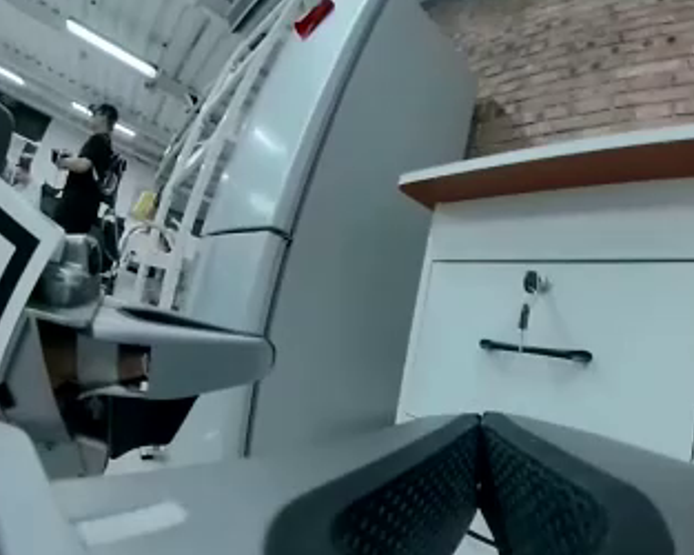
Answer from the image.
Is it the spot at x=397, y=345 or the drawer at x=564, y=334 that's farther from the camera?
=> spot at x=397, y=345
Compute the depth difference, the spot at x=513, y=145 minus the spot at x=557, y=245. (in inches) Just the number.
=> 26.5
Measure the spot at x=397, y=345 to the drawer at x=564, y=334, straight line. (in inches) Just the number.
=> 25.8
